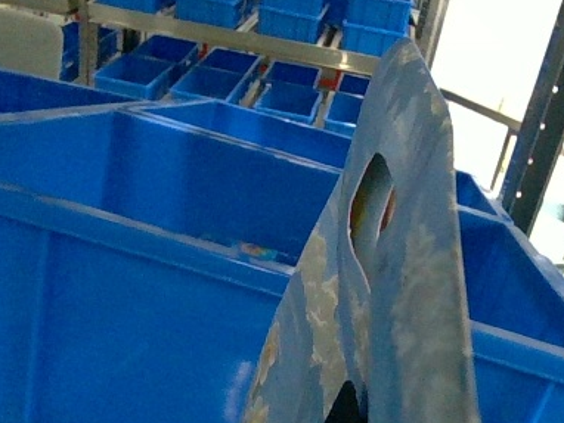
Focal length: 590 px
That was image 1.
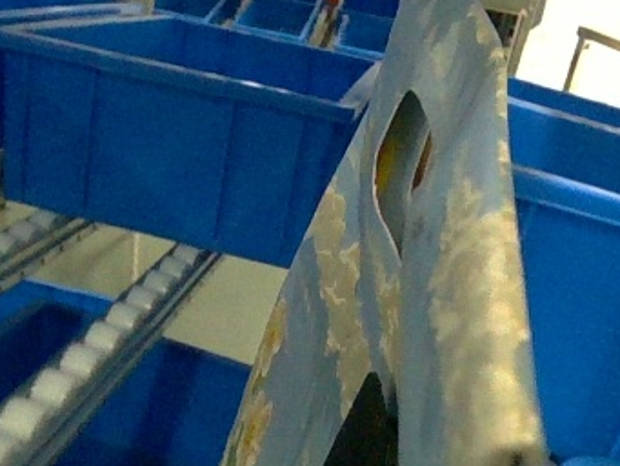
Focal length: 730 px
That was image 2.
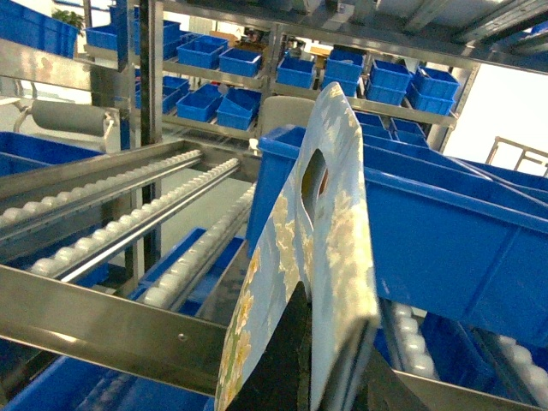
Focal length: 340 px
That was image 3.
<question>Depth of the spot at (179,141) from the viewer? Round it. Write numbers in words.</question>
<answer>One hundred twenty-two centimetres</answer>
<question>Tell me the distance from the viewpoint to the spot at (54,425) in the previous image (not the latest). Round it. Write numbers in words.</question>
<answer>Forty-four centimetres</answer>
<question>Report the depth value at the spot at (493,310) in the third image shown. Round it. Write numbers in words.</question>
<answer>Forty-nine centimetres</answer>
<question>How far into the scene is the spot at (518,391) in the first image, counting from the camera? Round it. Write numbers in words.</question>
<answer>Thirty centimetres</answer>
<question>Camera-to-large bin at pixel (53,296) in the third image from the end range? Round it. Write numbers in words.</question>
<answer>Thirty-three centimetres</answer>
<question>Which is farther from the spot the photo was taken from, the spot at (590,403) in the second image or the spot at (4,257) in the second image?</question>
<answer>The spot at (4,257) in the second image</answer>
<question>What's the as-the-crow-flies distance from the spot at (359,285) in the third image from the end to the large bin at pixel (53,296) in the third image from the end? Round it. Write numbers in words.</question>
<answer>Twenty-seven centimetres</answer>
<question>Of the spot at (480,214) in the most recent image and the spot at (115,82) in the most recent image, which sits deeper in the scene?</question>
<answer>The spot at (115,82) in the most recent image</answer>
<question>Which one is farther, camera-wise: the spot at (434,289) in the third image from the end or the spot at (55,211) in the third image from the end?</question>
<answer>The spot at (55,211) in the third image from the end</answer>
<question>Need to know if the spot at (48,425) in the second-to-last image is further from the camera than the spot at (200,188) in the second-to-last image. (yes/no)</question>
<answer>No</answer>
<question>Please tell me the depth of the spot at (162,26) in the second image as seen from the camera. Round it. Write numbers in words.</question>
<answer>One hundred centimetres</answer>
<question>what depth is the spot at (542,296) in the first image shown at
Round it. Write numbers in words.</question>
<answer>Forty-four centimetres</answer>
